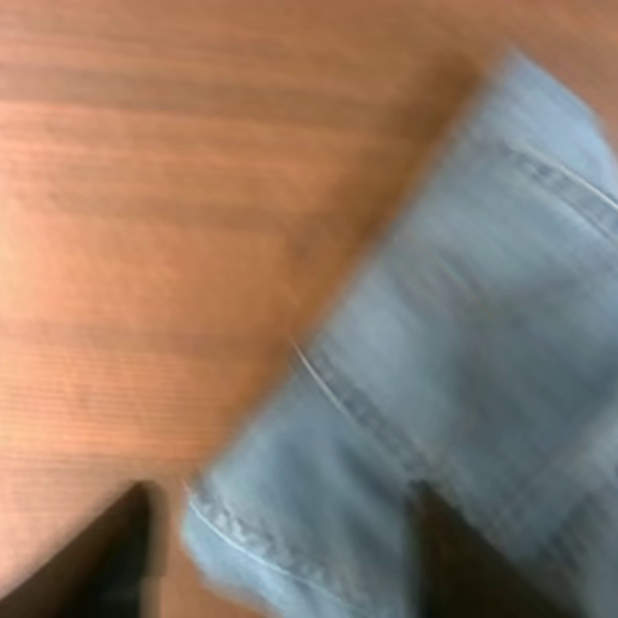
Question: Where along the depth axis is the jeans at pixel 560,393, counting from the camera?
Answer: The camera is 25.2 cm from the jeans at pixel 560,393.

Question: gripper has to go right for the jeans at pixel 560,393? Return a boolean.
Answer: true

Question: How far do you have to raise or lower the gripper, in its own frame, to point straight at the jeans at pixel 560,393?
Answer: The up/down offset of the jeans at pixel 560,393 from the tool axis, in the gripper frame, is 7.3 cm down.

